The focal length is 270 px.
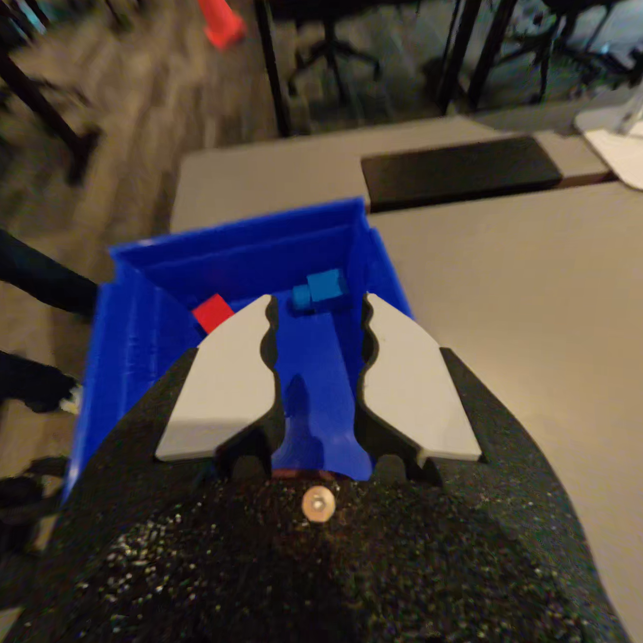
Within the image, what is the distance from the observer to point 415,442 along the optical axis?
6.5cm

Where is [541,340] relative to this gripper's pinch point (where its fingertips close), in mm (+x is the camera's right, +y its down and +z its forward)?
(219, 29, 124)

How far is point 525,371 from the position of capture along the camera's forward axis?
257mm

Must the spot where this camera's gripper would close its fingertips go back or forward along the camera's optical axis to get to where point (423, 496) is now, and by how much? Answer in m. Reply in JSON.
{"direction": "back", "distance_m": 0.093}

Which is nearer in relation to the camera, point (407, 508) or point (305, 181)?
point (407, 508)

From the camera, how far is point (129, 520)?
0.051 meters

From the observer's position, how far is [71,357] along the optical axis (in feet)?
3.804

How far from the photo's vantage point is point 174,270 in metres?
0.245

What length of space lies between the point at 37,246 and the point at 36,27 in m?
3.197

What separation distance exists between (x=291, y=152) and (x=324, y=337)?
0.309 meters

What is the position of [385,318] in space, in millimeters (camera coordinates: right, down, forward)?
(26, -1, 110)

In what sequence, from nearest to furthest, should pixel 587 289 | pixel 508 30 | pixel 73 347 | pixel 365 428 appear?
pixel 365 428 → pixel 587 289 → pixel 73 347 → pixel 508 30

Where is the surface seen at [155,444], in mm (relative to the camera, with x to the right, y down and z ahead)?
(-39, 29, 63)

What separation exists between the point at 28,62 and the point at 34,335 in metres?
2.956

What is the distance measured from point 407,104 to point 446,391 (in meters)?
2.276

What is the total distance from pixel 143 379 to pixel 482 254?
0.365 m

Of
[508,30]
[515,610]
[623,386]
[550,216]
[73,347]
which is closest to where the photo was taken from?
[515,610]

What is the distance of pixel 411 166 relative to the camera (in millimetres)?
383

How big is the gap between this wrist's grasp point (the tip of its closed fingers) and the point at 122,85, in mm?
3136

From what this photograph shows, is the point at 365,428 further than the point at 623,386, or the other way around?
the point at 623,386

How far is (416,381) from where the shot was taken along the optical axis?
81 millimetres

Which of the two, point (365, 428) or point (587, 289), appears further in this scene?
point (587, 289)

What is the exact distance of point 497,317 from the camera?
281 mm

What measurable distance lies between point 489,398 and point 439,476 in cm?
3.1

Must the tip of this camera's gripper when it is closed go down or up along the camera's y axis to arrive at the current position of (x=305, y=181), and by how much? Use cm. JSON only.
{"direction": "up", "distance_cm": 19.1}

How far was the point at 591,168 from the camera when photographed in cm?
35.7

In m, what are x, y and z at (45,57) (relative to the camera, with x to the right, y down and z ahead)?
(-2.489, -2.383, 2.432)
